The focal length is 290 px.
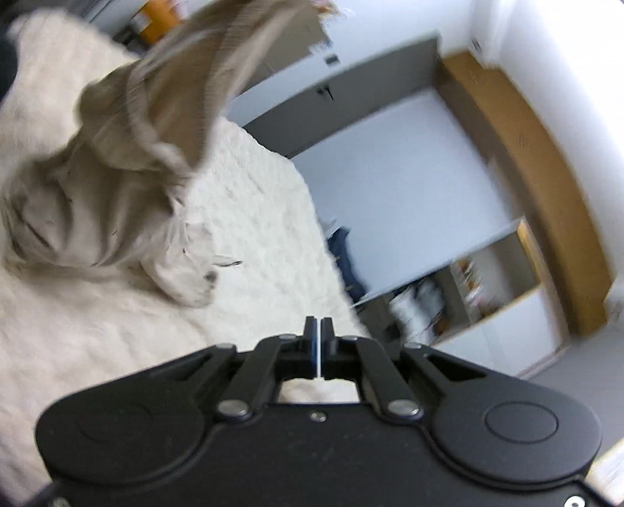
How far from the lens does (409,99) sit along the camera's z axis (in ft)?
9.138

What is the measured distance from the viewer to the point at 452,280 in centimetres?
229.9

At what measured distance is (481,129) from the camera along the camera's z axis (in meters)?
2.310

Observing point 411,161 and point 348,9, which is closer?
point 348,9

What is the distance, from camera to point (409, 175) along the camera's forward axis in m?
2.653

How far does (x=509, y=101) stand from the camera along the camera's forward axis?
1.926 meters

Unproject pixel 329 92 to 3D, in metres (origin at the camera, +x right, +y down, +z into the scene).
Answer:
(0.083, -1.504, 2.386)

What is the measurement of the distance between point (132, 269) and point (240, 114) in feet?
7.149

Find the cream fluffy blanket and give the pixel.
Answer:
(254, 218)

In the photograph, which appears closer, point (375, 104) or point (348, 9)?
point (348, 9)

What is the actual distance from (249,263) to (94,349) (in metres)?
0.464

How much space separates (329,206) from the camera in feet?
9.304

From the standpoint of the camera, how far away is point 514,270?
217.6cm

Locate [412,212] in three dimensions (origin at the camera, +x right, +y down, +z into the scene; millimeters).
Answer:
(856, -389, 2579)

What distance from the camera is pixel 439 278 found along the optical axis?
231.5 centimetres

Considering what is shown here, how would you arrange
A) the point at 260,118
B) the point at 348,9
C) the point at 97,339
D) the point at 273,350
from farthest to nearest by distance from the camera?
the point at 260,118 → the point at 348,9 → the point at 97,339 → the point at 273,350

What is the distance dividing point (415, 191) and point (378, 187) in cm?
37.3

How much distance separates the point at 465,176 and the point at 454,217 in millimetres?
445
